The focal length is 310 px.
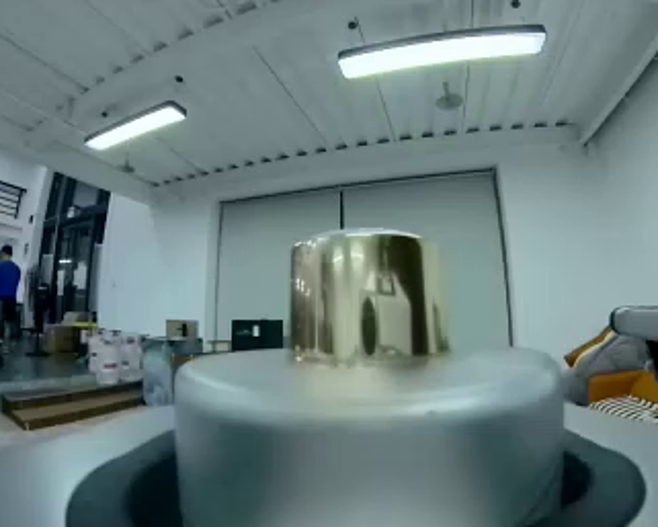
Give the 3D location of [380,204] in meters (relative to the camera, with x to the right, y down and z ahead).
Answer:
(0.586, -0.686, 3.489)

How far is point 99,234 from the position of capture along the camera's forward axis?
507.2 cm

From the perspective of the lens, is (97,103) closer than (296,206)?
Yes

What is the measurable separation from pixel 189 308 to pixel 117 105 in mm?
2555

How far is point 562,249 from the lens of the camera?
2.599 metres

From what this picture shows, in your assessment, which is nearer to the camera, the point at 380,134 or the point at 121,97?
the point at 121,97

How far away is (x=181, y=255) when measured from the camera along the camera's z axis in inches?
162.86

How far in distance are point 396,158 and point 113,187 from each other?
376.4cm

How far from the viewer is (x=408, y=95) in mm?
2381

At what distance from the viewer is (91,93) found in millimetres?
2145

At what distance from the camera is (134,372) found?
3.772 metres

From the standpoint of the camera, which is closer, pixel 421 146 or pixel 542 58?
pixel 542 58

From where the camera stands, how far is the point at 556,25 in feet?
4.565

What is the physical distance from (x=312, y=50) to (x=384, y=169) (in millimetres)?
1630

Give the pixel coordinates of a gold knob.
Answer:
(367,298)

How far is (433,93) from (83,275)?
6.355 meters

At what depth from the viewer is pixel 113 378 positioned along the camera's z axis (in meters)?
3.479

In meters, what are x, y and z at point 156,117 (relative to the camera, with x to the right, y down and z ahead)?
(-1.345, -1.090, 2.108)
